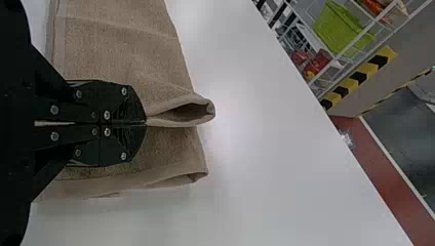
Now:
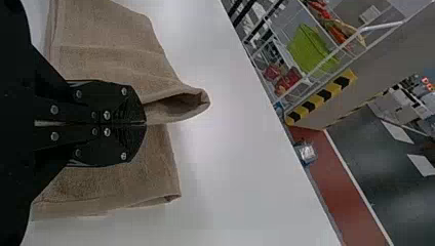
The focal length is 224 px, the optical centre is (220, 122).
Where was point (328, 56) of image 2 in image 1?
[362, 32]
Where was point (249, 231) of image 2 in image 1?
[293, 227]
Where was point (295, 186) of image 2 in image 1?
[343, 172]
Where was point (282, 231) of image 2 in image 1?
[334, 227]
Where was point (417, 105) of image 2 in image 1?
out of view
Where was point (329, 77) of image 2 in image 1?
[363, 57]
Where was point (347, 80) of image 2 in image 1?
[385, 58]
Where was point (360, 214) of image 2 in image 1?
[410, 207]
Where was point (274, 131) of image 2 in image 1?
[311, 111]
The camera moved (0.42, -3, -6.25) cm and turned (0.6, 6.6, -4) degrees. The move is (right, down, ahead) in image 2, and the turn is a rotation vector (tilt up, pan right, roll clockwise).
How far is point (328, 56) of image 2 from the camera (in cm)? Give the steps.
In image 1: (362, 32)
Lens distortion: small
With the camera's turn undone = (362, 32) rotated by (-0.6, -6.6, 4) degrees = (333, 49)
Shift in y = 49 − 56 = -7 px, too small to triangulate
Depth by eye ≈ 141.3 cm
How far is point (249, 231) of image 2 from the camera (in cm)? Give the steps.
In image 1: (293, 227)
Lens distortion: small
With the camera's turn undone = (293, 227) rotated by (-0.6, -6.6, 4) degrees = (258, 231)
Shift in x = 258 − 249 = 9 px, too small to triangulate
Depth by eye ≈ 35.6 cm
